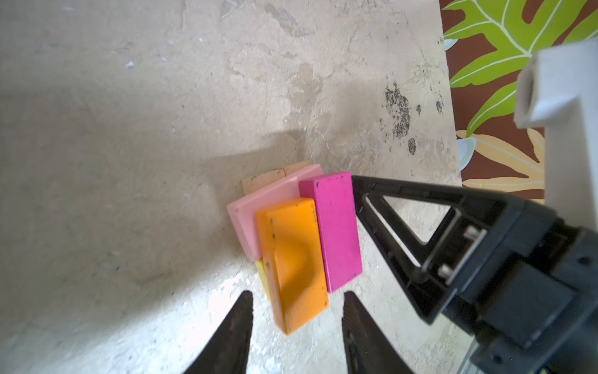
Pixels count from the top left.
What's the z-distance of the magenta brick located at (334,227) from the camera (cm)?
11.9 centimeters
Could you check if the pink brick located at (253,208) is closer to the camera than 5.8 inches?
yes
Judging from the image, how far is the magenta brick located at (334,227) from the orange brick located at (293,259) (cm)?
3.0 centimeters
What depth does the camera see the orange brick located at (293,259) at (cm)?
10.4 centimeters
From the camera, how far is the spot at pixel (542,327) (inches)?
3.0 inches
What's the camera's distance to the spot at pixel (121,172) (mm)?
101 millimeters
